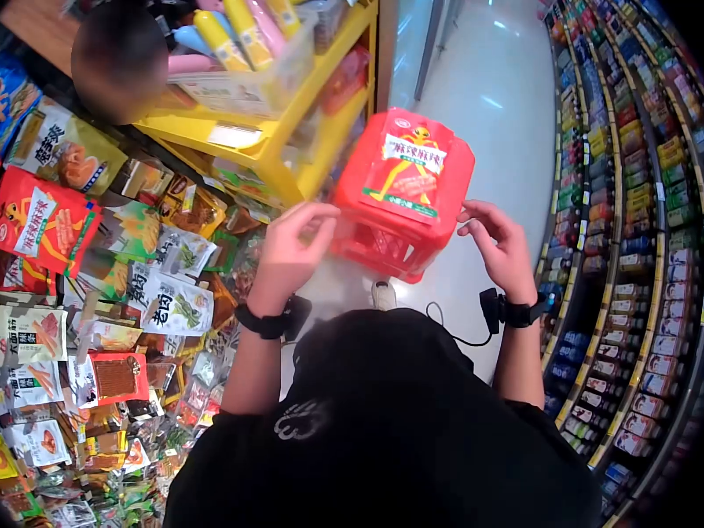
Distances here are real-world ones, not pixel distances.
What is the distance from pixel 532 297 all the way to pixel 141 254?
3.056 ft

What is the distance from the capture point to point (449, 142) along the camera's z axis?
58.9cm

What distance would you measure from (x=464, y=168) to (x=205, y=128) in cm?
56.7

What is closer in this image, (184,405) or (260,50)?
(260,50)

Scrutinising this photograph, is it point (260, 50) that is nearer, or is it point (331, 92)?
point (260, 50)

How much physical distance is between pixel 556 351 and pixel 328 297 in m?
1.356

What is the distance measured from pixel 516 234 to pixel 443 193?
0.953ft

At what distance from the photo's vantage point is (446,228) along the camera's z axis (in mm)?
591

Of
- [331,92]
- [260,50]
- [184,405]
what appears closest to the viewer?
[260,50]

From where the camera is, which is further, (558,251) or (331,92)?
(558,251)

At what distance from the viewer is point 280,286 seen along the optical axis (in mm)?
339

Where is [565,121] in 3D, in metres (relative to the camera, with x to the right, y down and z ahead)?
(1.915, -1.219, 1.561)

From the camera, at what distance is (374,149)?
0.594m

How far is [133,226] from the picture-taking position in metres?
0.587

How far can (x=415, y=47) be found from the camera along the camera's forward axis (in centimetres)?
112.6

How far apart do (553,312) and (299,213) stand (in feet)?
5.250

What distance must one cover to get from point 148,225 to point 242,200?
333 mm

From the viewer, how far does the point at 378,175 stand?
0.581m

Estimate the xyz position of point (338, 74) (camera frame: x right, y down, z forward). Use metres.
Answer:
(-0.024, -0.455, 0.535)

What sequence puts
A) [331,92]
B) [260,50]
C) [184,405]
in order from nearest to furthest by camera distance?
[260,50] < [331,92] < [184,405]

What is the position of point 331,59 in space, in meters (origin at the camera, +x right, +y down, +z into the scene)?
(-0.029, -0.354, 0.370)

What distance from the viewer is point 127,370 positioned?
0.587 metres

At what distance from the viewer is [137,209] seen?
0.599 meters
